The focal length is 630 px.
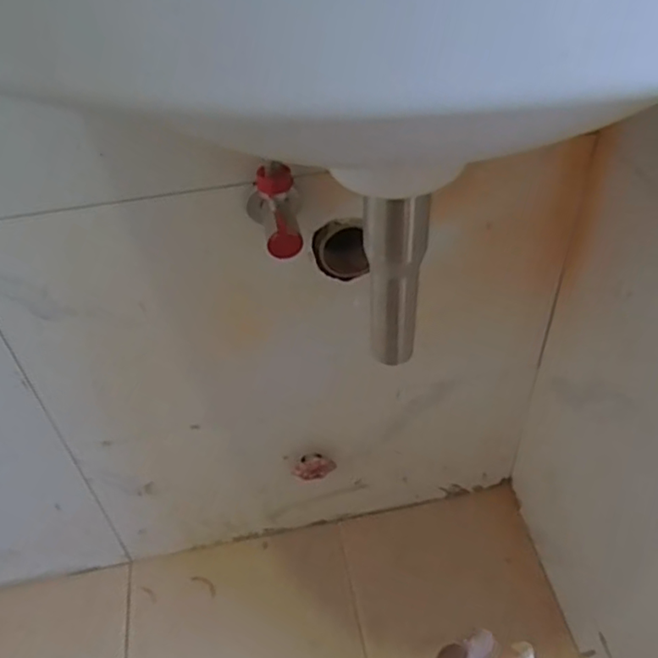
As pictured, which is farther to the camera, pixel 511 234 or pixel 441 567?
pixel 441 567

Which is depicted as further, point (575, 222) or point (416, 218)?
point (575, 222)

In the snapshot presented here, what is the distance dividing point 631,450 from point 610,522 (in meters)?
0.100

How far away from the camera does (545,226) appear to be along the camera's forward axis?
617 millimetres

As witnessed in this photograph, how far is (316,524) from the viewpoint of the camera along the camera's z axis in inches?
35.79

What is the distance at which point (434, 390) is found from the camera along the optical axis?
2.475 feet

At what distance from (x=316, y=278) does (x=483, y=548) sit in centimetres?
50.0

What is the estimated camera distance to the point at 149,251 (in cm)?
56.6

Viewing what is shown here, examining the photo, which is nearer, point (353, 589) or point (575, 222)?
point (575, 222)

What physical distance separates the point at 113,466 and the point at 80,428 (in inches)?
3.04

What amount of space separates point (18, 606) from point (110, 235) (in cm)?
61.4

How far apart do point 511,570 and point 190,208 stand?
637mm

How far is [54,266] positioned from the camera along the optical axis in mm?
547

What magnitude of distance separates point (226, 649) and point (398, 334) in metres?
0.577

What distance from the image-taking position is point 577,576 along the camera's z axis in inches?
29.97

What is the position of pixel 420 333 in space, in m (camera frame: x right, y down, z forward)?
(0.099, 0.005, 0.685)

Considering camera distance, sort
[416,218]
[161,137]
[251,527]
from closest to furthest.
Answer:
[416,218] < [161,137] < [251,527]

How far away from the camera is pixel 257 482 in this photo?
0.819m

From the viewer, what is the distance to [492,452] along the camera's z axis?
0.873 metres

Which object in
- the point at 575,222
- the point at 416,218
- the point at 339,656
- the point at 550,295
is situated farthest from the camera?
the point at 339,656

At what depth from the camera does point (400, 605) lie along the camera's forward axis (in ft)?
2.706

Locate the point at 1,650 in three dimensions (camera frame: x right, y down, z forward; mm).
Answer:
(-438, 430, 836)

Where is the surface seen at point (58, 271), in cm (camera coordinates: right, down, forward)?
(-23.8, -5.1, 55.0)
